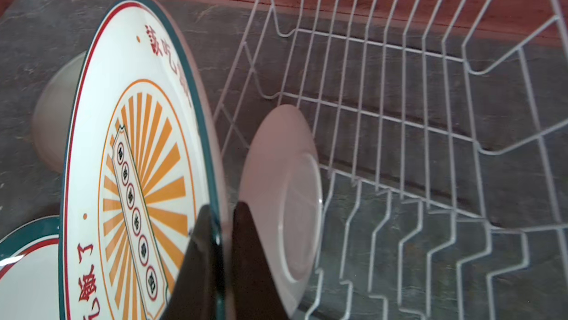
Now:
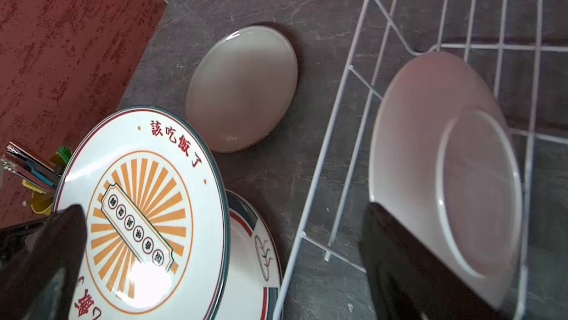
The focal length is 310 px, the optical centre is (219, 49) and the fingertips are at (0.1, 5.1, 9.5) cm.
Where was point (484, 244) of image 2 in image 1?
[299, 255]
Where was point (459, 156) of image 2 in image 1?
[292, 188]
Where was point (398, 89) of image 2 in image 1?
[264, 135]
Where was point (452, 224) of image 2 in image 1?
[285, 243]
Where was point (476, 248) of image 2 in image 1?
[295, 259]
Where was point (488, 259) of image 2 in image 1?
[300, 266]
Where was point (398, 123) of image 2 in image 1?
[262, 164]
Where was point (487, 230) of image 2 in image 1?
[302, 244]
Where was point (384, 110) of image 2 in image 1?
[254, 152]
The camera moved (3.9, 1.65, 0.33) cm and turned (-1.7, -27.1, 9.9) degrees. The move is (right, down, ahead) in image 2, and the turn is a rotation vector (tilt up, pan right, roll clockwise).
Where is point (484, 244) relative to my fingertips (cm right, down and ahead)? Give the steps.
Same point in image 1: (299, 255)
Lens distortion: small
With the camera's turn undone = (299, 255) rotated by (1.7, 27.1, -9.9) degrees = (540, 270)
Disparity in x = 540 - 484 = 56 px
Pixels from centre = 540 - 219 = 321 px
Depth = (focal length * move right - pixels from centre * move ahead) / disparity = (310 * 3.9 - 321 * 0.33) / 56 = (1209 - 105.93) / 56 = 1103.07 / 56 = 19.7 cm
Right of the camera ≈ 16.9 cm
Down from the camera ≈ 11.6 cm
Offset = (right, down, depth) - fingertips = (16.9, 11.6, 19.7) - (0.1, 5.1, 9.5) = (16.8, 6.5, 10.2) cm
If I closed now, would that point be between the fingertips? no
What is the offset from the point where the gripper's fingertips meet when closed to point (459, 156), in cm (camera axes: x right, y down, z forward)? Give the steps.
Same point in image 1: (292, 188)
Lens distortion: small
With the camera's turn undone = (292, 188) rotated by (1.7, 27.1, -9.9) degrees = (512, 183)
Disparity in x = 512 - 459 = 53 px
Pixels from centre = 512 - 219 = 293 px
Depth = (focal length * move right - pixels from centre * move ahead) / disparity = (310 * 3.9 - 293 * 0.33) / 53 = (1209 - 96.69) / 53 = 1112.31 / 53 = 21.0 cm
Right of the camera ≈ 16.4 cm
Down from the camera ≈ 6.8 cm
Offset = (right, down, depth) - fingertips = (16.4, 6.8, 21.0) - (0.1, 5.1, 9.5) = (16.3, 1.7, 11.5) cm
If I closed now, would that point be between the fingertips? no
